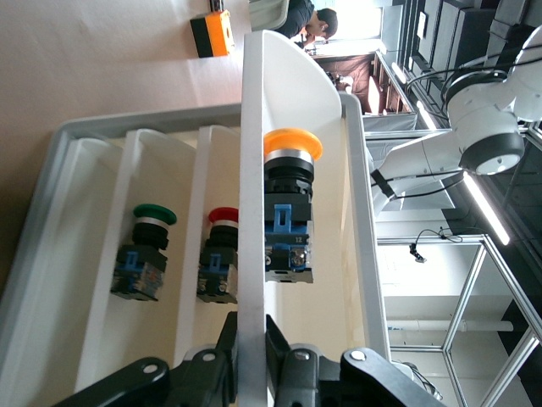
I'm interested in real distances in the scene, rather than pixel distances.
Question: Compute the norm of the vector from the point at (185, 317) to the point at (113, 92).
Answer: 316 mm

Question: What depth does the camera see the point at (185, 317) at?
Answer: 233 mm

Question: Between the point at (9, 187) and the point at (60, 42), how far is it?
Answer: 160 mm

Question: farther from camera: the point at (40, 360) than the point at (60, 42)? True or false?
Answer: false

